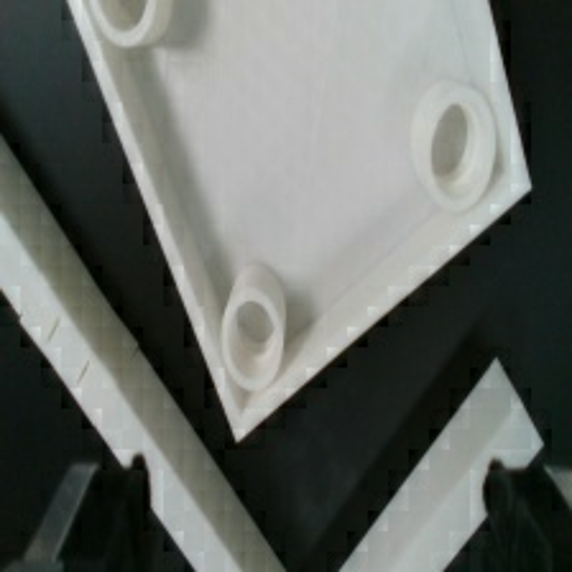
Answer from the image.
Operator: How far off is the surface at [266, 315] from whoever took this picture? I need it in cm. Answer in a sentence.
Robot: The picture puts the surface at [266, 315] at a depth of 23.4 centimetres.
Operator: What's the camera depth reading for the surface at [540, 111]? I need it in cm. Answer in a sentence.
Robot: The surface at [540, 111] has a depth from the camera of 21.0 centimetres.
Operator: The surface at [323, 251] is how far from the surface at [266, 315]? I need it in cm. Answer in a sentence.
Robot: Between the surface at [266, 315] and the surface at [323, 251], the distance is 3.9 centimetres.
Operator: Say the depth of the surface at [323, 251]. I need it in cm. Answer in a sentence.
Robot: Along the camera's viewing axis, the surface at [323, 251] is 22.8 centimetres out.
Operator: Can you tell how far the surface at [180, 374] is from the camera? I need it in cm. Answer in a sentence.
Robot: The z-distance from the camera to the surface at [180, 374] is 24.7 centimetres.
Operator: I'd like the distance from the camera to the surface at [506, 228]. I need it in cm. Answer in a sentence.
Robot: In this image, the depth of the surface at [506, 228] is roughly 22.2 centimetres.
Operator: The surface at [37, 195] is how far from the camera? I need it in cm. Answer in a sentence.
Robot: The surface at [37, 195] sits 23.0 centimetres from the camera.
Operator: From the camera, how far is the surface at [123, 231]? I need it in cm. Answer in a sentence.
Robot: The distance between the lens and the surface at [123, 231] is 23.3 centimetres.
